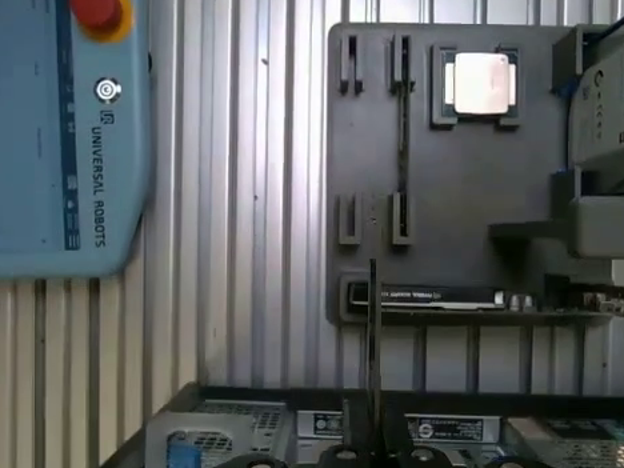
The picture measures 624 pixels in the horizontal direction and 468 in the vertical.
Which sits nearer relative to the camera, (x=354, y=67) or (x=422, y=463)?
(x=422, y=463)

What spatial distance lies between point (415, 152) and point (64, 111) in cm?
23.9

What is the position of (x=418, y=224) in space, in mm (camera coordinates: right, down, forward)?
(76, -7, 372)

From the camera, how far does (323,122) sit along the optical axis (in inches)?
15.19

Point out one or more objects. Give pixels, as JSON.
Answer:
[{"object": "ram", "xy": [375, 327]}]

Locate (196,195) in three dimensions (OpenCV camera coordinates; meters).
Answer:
(-0.083, -0.028, 0.386)

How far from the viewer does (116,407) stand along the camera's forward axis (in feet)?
1.258

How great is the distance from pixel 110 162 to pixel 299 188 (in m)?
0.129

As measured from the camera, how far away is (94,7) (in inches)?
13.12

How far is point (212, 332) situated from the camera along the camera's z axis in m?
0.383

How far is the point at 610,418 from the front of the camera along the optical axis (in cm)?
35.7

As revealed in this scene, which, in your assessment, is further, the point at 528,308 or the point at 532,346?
the point at 532,346

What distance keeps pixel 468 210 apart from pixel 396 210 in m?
0.056

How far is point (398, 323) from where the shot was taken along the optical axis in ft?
1.237

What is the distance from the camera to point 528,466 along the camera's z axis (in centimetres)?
9.9

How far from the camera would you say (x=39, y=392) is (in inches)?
15.28

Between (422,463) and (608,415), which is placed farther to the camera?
(608,415)

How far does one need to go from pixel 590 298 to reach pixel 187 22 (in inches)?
13.20
